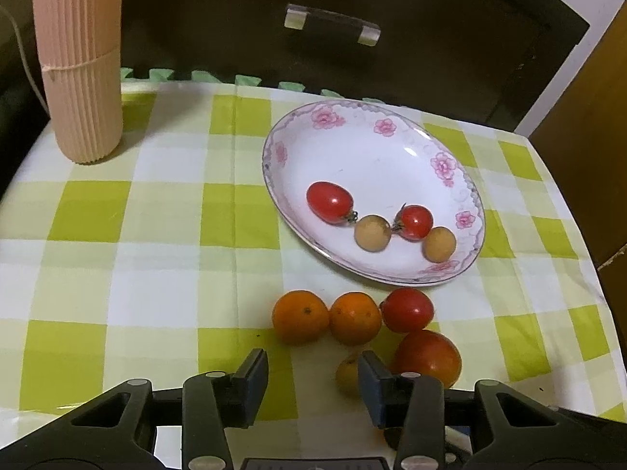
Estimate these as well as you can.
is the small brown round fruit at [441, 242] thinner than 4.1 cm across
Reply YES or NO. YES.
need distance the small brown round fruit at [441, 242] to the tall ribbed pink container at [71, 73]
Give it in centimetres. My estimate is 27.0 cm.
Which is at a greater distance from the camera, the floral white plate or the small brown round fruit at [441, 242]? It would be the floral white plate.
